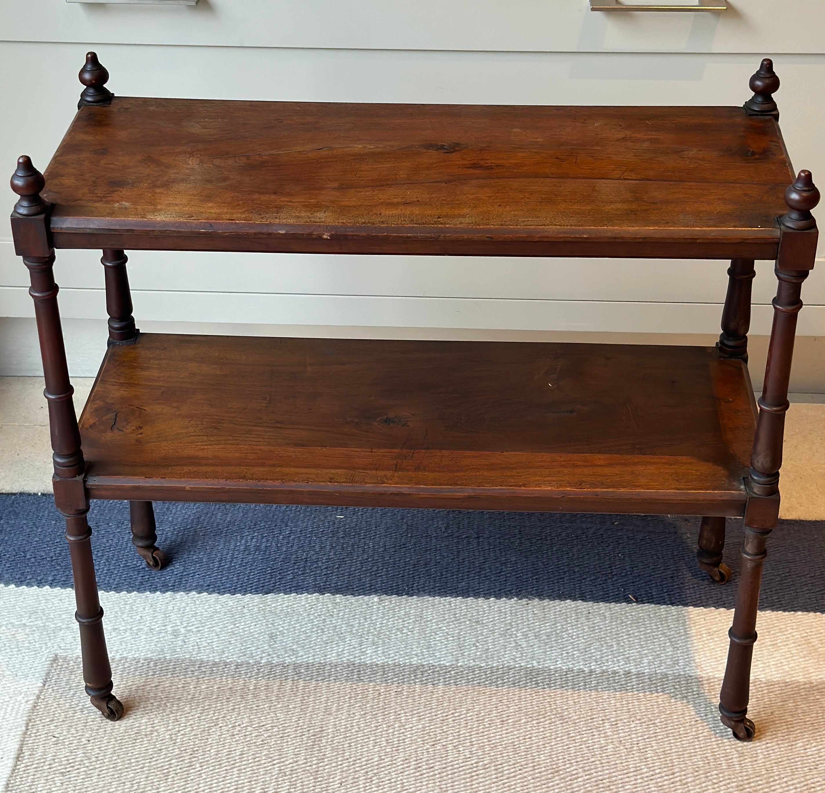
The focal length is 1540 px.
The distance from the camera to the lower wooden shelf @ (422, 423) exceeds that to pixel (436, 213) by 0.3m.
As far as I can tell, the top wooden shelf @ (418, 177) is 1.8m from the camera.
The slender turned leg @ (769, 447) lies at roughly 1.8m from the camera.
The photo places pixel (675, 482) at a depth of 1.9m.
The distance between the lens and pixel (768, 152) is 1.9m.
